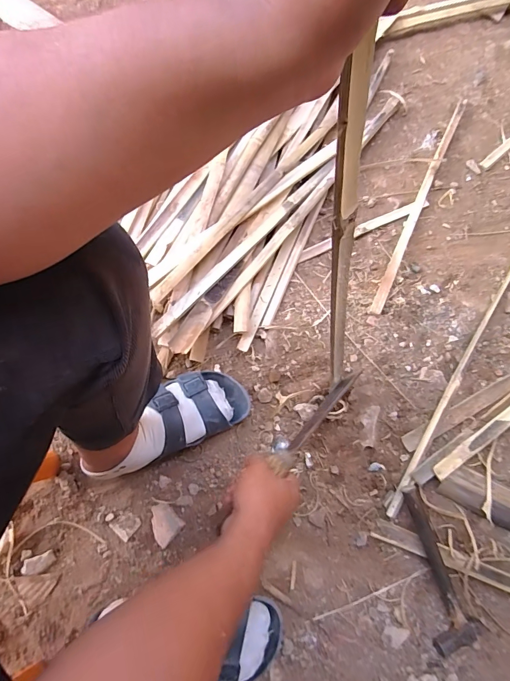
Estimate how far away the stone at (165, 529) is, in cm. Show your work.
Edge pixels: (151, 507), (176, 536)
Physical size ≈ 5.9 cm
Apparent size = √((176 - 151)² + (536 - 507)²) = 38 px
Focal length ≈ 370 px
Depth = focal length · physical size / apparent size = 370 · 5.9 / 38 = 57.4 cm
